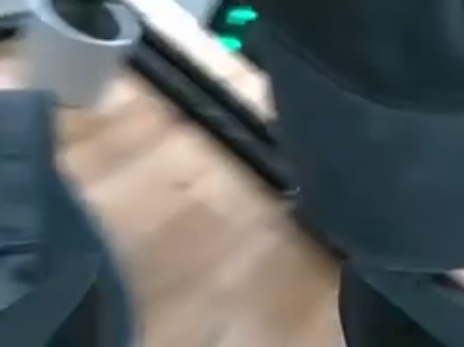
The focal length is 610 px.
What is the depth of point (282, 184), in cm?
66.4
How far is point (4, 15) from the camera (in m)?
0.61
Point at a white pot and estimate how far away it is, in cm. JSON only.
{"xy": [74, 62], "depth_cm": 55.1}
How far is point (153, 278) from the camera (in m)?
0.49
